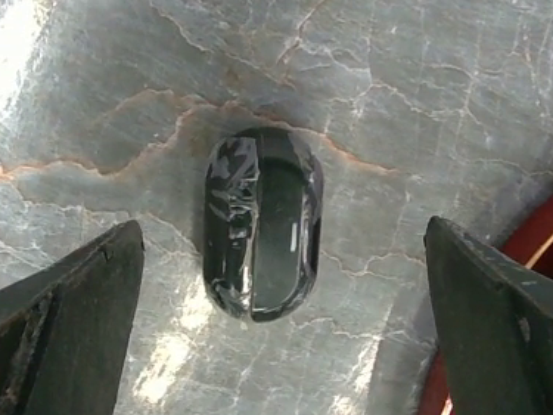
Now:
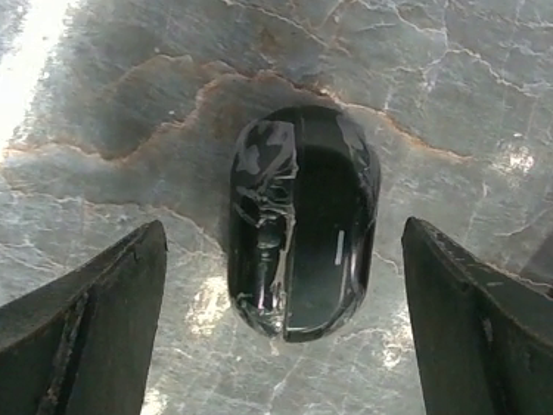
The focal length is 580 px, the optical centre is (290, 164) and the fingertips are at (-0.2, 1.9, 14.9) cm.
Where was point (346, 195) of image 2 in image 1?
[297, 194]
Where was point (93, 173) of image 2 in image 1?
[91, 185]
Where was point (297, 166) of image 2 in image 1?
[258, 171]
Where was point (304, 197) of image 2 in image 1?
[265, 196]
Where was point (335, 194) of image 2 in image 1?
[289, 193]
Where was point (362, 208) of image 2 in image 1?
[310, 205]
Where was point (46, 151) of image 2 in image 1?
[53, 167]
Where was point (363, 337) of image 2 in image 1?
[315, 325]
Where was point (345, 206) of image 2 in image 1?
[297, 203]
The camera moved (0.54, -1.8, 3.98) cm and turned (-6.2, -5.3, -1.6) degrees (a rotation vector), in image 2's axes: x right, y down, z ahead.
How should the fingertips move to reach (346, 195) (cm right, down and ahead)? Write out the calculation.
Match in image 1: (297, 194)
Lens distortion: small
Without the rotation = (297, 194) rotated by (6.2, 5.3, 1.6) degrees = (351, 132)
Shift in y = 132 - 195 = -63 px
Pixels from centre = 132 - 164 = -32 px
Depth = (focal length × move down - pixels from centre × move ahead) / shift = (580 × (-1.8) - (-32) × 3.98) / (-63) = (-1044 - (-127.36)) / (-63) = -916.64 / (-63) = 14.5 cm
Right of the camera = (x - centre x) × depth / focal length = (346 - 290) × 14.5 / 580 = 1.4 cm
Down from the camera = (y - centre y) × depth / focal length = (195 - 164) × 14.5 / 580 = 0.8 cm
From the fingertips = (right, down, depth) - fingertips = (1.4, 0.8, 14.5) - (-0.2, 1.9, 14.9) = (1.6, -1.1, -0.4) cm
Between the fingers? maybe
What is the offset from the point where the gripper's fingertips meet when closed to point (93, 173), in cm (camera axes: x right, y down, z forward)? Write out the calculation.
Match in image 1: (91, 185)
Lens distortion: small
Without the rotation = (91, 185) rotated by (6.2, 5.3, 1.6) degrees = (149, 118)
Shift in x = 149 - 93 = 56 px
Pixels from centre = 149 - 290 = -141 px
Depth = (focal length × move right - pixels from centre × move ahead) / shift = (580 × 0.54 - (-141) × 3.98) / 56 = (313.2 - (-561.18)) / 56 = 874.38 / 56 = 15.6 cm
Right of the camera = (x - centre x) × depth / focal length = (93 - 290) × 15.6 / 580 = -5.3 cm
Down from the camera = (y - centre y) × depth / focal length = (173 - 164) × 15.6 / 580 = 0.2 cm
From the fingertips = (right, down, depth) - fingertips = (-5.3, 0.2, 15.6) - (-0.2, 1.9, 14.9) = (-5.1, -1.7, 0.7) cm
Between the fingers? no
